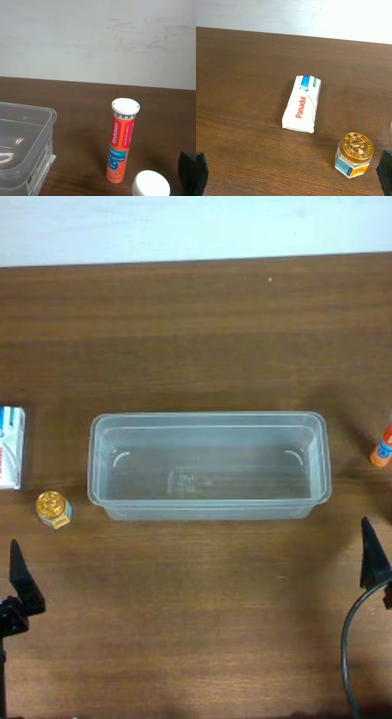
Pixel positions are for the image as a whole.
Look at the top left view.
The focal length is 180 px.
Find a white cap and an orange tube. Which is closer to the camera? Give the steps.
White cap: at (151, 187), depth ≈ 14.9 cm
Orange tube: at (122, 140), depth ≈ 23.7 cm
Comparison: 14.9 < 23.7
Closer to the camera: white cap
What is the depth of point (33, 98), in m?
0.52
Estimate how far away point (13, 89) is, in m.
0.57
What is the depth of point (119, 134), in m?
0.23
